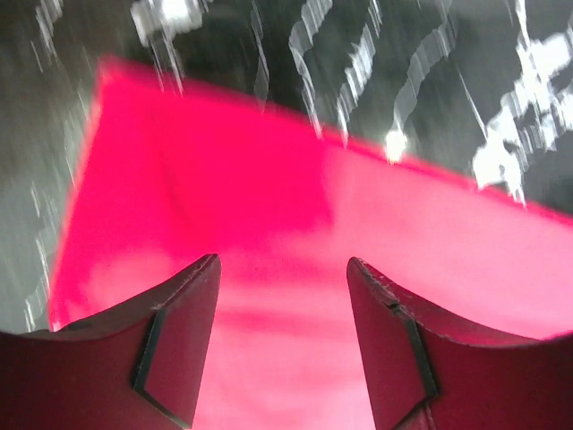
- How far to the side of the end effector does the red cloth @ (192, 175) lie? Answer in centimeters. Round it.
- Left: 4 cm.
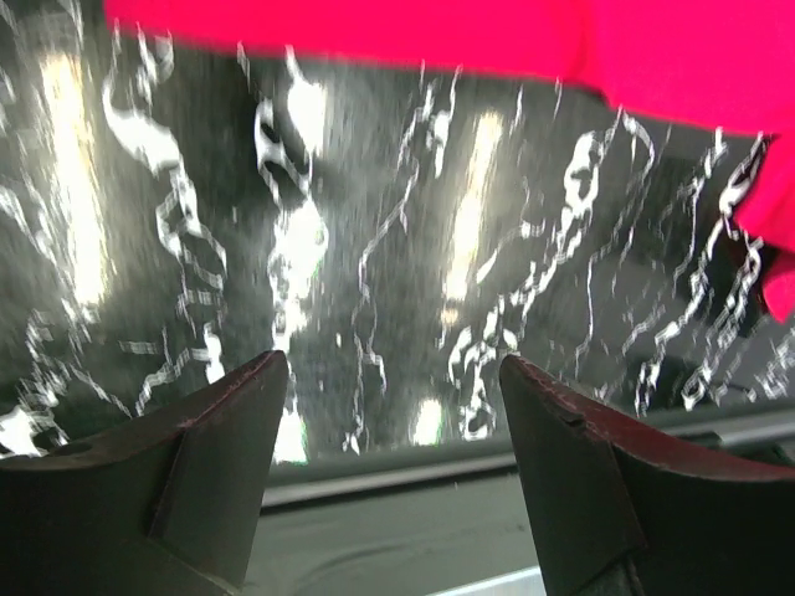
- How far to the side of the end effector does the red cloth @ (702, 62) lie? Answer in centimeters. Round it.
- Right: 16 cm.
